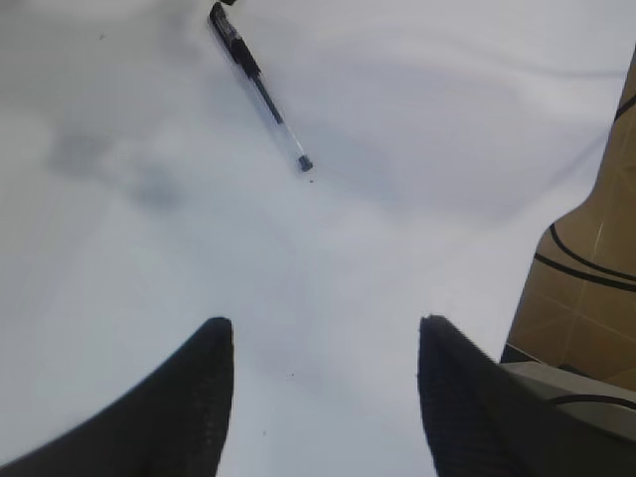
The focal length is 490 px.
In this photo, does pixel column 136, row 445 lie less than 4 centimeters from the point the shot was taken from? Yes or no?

No

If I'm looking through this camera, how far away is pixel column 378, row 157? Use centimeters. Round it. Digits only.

35

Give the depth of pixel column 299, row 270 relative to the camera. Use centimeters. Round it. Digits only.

31

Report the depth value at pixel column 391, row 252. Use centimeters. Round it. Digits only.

32

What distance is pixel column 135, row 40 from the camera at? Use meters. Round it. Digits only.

0.36

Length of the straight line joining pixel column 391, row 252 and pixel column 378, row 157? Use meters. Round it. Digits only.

0.07

